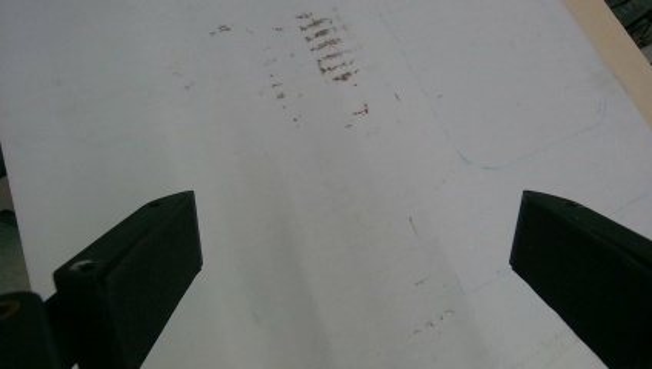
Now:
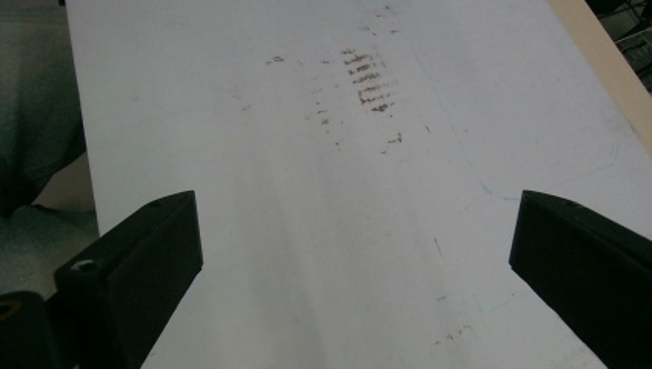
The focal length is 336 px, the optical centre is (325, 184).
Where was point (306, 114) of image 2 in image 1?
[259, 89]
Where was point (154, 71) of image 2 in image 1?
[79, 50]
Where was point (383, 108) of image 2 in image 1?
[346, 77]
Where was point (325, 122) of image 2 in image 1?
[281, 96]
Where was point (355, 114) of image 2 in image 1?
[315, 85]
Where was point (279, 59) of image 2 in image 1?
[225, 28]
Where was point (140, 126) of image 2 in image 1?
[66, 115]
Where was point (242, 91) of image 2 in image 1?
[183, 67]
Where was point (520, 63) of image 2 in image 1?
[497, 19]
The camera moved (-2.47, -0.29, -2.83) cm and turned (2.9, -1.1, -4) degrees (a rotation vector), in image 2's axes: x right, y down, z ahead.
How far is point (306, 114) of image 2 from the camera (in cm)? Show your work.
In image 1: (259, 89)
Lens distortion: small
With the camera's turn undone = (259, 89) rotated by (-2.9, 1.1, 4) degrees = (273, 103)
Parallax in x = 273 − 306 = -33 px
Pixels from centre = 273 − 325 = -52 px
Depth = (focal length × move right − pixels from centre × move ahead) ÷ parallax = (336 × (-2.47) − (-52) × (-2.83)) ÷ (-33) = (-829.92 − 147.16) ÷ (-33) = -977.08 ÷ (-33) = 29.6 cm
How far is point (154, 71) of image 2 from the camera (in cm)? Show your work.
In image 1: (79, 50)
Lens distortion: small
With the camera's turn undone = (79, 50) rotated by (-2.9, 1.1, 4) degrees = (102, 55)
Parallax in x = 102 − 154 = -52 px
Pixels from centre = 102 − 325 = -223 px
Depth = (focal length × move right − pixels from centre × move ahead) ÷ parallax = (336 × (-2.47) − (-223) × (-2.83)) ÷ (-52) = (-829.92 − 631.09) ÷ (-52) = -1461.01 ÷ (-52) = 28.1 cm
